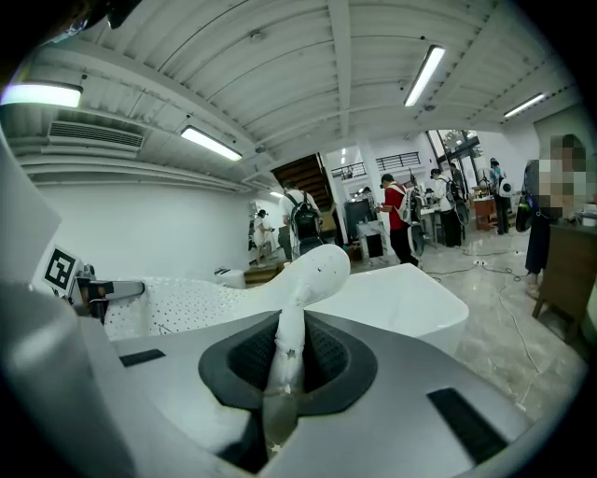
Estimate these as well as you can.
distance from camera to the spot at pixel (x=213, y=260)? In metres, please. 2.82
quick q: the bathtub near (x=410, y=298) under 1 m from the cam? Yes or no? Yes.
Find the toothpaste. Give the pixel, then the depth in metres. Not visible.
